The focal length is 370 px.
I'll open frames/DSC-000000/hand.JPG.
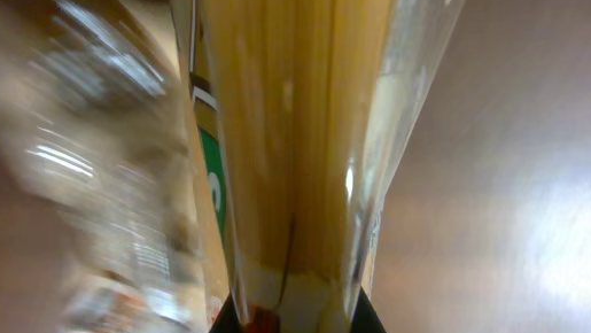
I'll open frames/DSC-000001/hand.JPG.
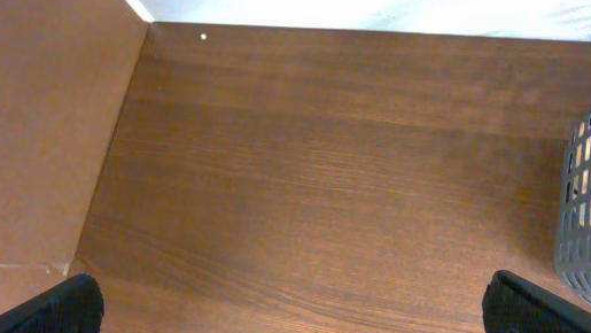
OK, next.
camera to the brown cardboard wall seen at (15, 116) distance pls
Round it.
47 cm.
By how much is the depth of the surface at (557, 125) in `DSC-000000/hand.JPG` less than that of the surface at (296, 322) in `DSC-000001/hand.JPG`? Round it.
25 cm.
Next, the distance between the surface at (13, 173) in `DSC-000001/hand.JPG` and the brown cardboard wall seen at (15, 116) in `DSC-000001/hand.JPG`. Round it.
7 cm.
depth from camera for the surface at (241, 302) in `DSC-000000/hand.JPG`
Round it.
8 cm.
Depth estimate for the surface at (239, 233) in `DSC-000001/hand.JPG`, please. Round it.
52 cm.
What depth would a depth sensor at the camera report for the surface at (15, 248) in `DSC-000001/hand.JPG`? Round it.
49 cm.
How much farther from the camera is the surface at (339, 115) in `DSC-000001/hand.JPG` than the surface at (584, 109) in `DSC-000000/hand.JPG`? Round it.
32 cm.
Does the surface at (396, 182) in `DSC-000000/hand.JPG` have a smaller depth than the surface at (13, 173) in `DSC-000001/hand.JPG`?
Yes.
